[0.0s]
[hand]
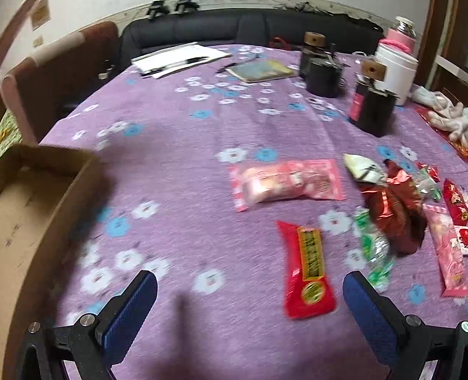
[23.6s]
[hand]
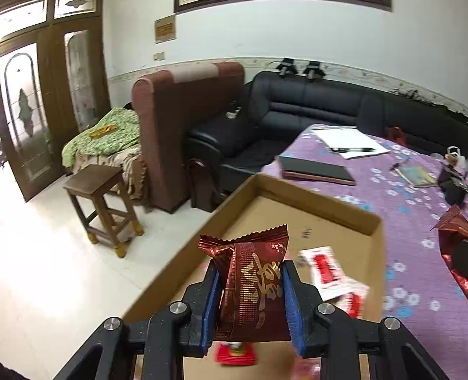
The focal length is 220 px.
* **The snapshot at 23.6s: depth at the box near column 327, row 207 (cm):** 30.1
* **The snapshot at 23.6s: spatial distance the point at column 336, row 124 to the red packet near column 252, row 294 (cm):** 147.7
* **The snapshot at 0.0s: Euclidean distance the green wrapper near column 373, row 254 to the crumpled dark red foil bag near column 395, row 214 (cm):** 3.2
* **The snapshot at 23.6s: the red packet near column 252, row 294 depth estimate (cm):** 9.1
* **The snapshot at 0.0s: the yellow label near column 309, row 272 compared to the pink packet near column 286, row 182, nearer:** yellow label
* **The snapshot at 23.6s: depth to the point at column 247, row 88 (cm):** 157.5
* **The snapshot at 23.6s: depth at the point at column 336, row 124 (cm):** 131.7
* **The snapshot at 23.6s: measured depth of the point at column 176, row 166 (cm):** 138.5
